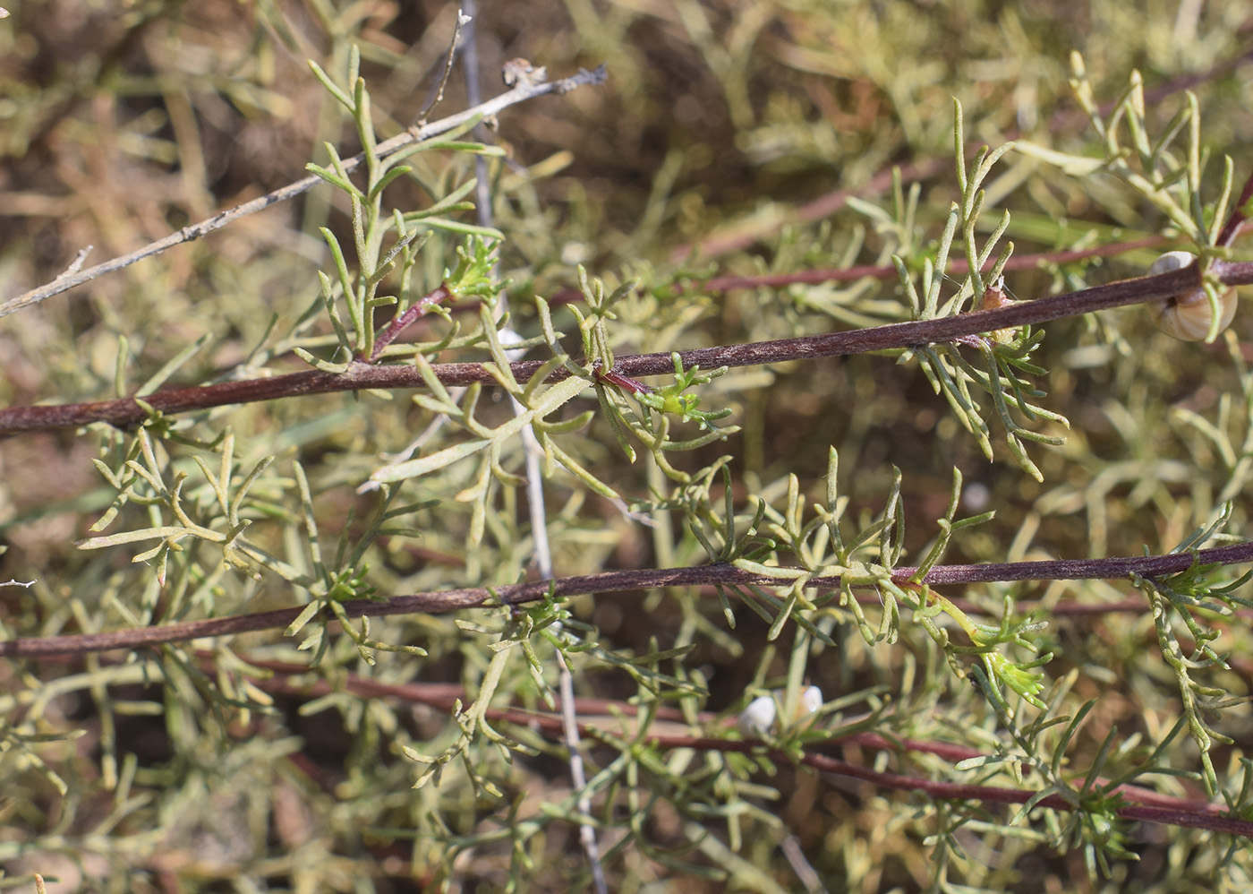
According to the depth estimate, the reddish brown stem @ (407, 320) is 124 millimetres from the camera.
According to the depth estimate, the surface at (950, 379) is 119 millimetres from the camera.
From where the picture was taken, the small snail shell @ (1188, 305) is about 113 millimetres away.
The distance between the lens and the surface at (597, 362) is 117 millimetres.
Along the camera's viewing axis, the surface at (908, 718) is 162 millimetres out.
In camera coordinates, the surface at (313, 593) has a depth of 133 millimetres.
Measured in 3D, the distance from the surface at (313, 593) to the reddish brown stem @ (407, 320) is 35 millimetres.
